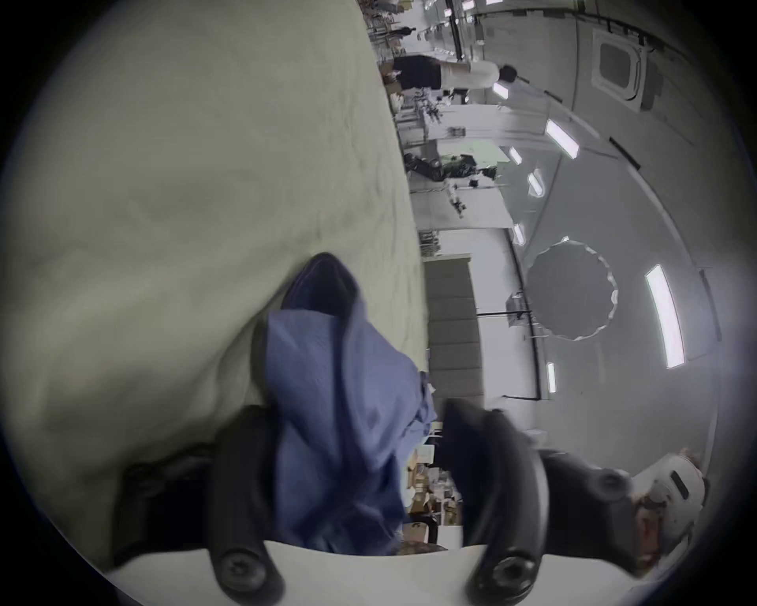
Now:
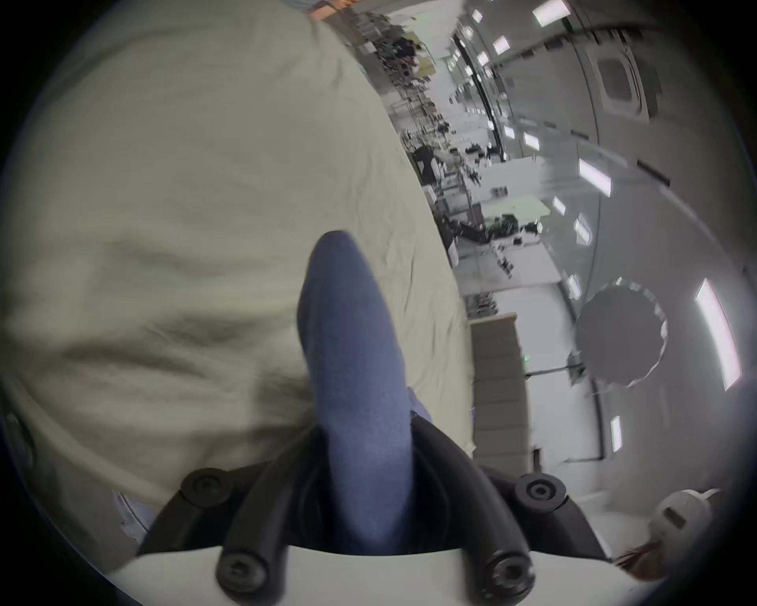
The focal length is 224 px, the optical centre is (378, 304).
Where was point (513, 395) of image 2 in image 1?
[468, 336]
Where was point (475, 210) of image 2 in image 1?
[431, 147]
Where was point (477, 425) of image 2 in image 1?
[432, 365]
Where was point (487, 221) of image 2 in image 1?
[443, 158]
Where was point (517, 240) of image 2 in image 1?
[473, 183]
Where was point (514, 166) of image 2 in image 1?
[477, 110]
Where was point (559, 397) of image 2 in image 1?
[499, 335]
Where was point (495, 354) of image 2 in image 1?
[449, 295]
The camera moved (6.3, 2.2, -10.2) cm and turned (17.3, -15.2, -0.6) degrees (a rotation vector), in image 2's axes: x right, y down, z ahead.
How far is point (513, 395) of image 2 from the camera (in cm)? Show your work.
Same point in image 1: (468, 336)
Lens distortion: too large to triangulate
Estimated depth ~ 112.8 cm
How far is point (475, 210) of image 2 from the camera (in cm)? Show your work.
Same point in image 1: (431, 147)
Lens distortion: too large to triangulate
Estimated depth ~ 352.2 cm
